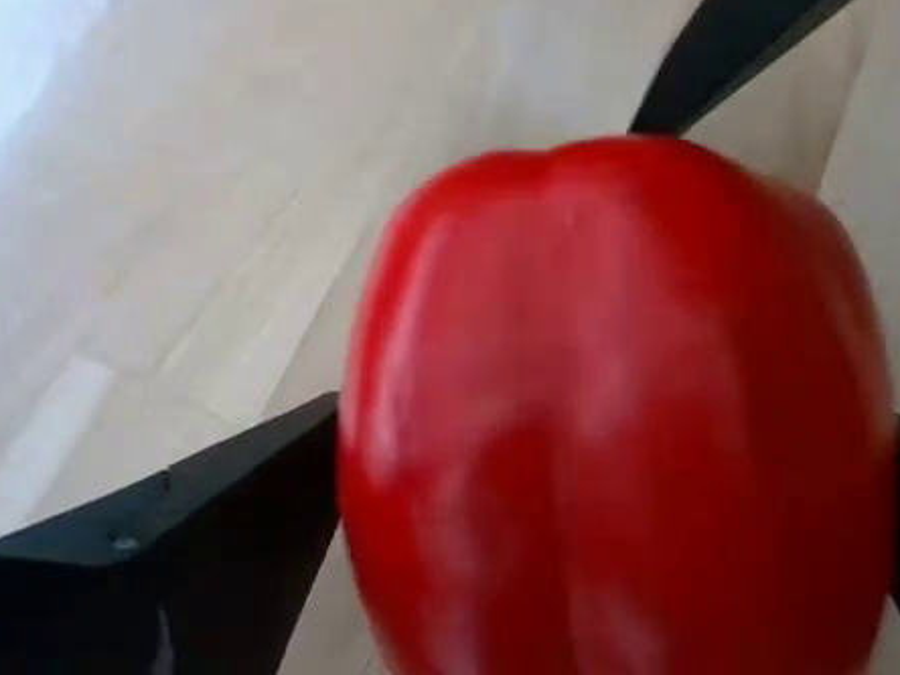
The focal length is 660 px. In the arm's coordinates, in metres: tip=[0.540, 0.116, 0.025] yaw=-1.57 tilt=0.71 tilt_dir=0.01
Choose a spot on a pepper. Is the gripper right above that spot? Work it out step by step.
Pepper: at (615, 369)
Spot straight below the gripper: (579, 431)
Gap right in the picture ≈ 0.000 m
Gap up in the picture ≈ -0.002 m
Picture right, in the arm's axes = (cos(yaw), sin(yaw)) = (cos(-1.57), sin(-1.57)) = (0.001, -1.000)
Picture up, in the arm's axes = (-sin(yaw), cos(yaw)) = (1.000, 0.001)
Move = gap right × picture right + gap up × picture up = 0.000 × (0.001, -1.000) + (-0.002) × (1.000, 0.001) = (-0.002, 0.000) m
Goal = tip + move = (0.540, 0.116) + (-0.002, 0.000) = (0.538, 0.116) m
Distance to move = √((-0.002)² + 0.000²) = 0.002 m
Lined up (within 0.02 m)? 0.002 < 0.02, so yes
